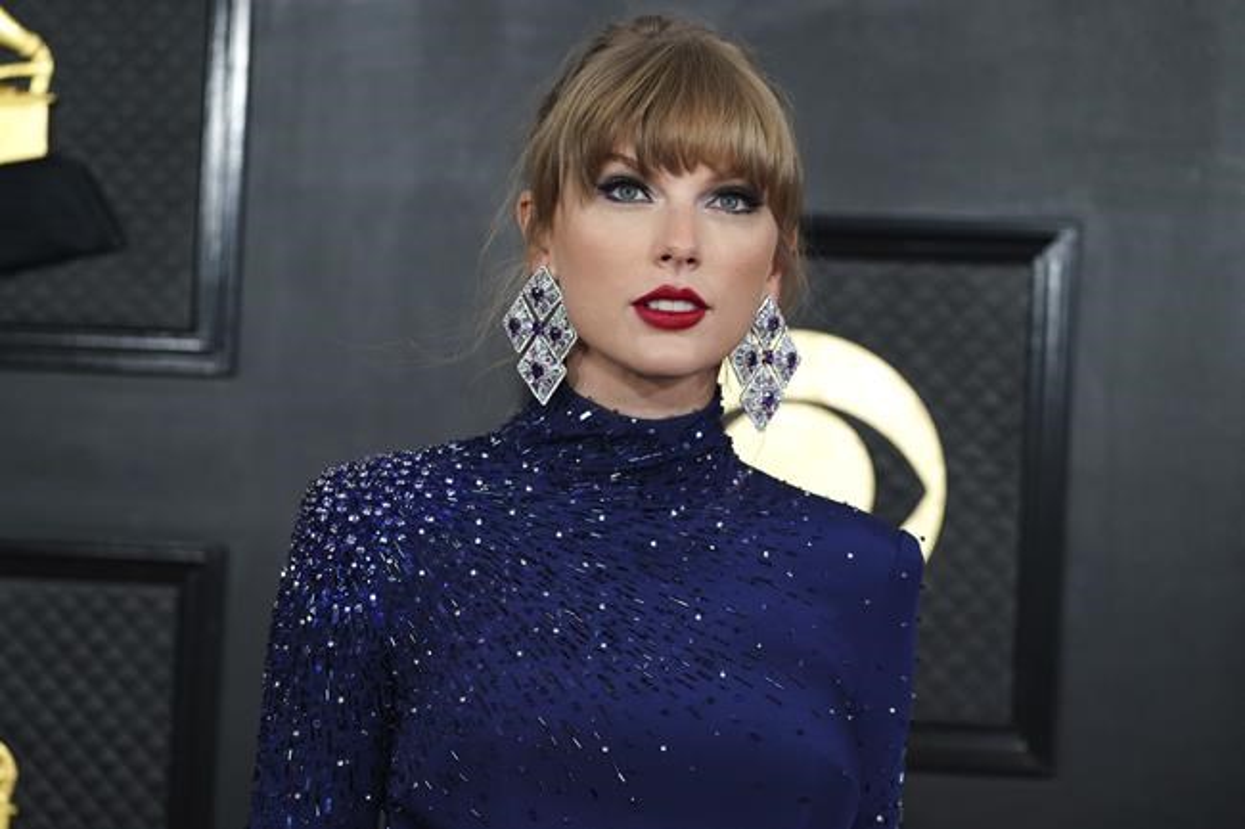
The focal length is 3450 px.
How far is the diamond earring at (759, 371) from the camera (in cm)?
220.0
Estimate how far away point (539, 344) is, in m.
2.16
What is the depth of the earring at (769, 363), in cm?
220.0
